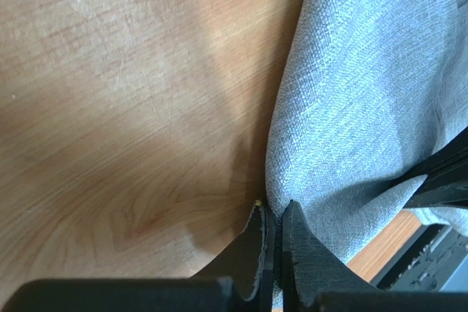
1. Would a move to the left bring the gripper in line with the cloth at (417, 19)? Return JSON.
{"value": false}
2. Tool tip moves 20 cm along its heading. Still short of the cloth at (417, 19) afterwards? Return JSON.
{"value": false}
